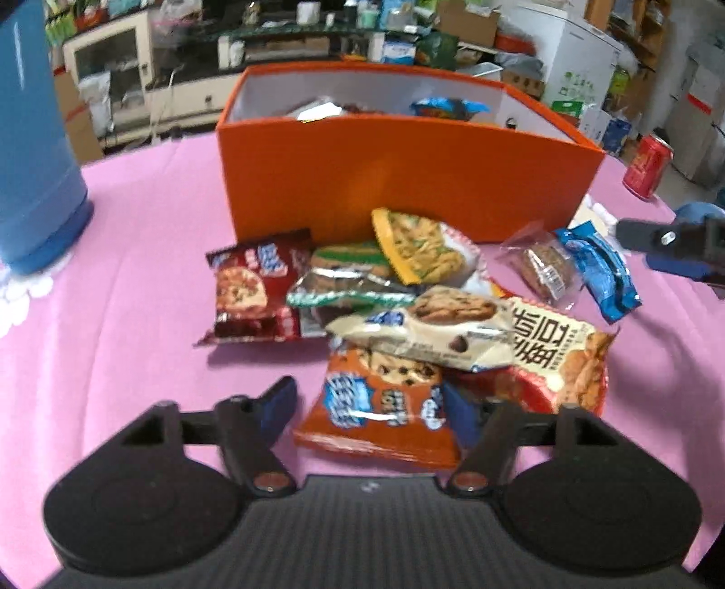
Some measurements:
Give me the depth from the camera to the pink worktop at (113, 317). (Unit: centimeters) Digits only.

18.6

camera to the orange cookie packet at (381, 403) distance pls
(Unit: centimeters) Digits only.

14.0

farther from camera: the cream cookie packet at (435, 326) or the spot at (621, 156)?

spot at (621, 156)

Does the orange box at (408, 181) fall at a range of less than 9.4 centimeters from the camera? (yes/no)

No.

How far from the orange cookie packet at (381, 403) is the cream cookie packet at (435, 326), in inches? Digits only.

1.7

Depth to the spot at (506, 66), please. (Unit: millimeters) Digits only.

1293

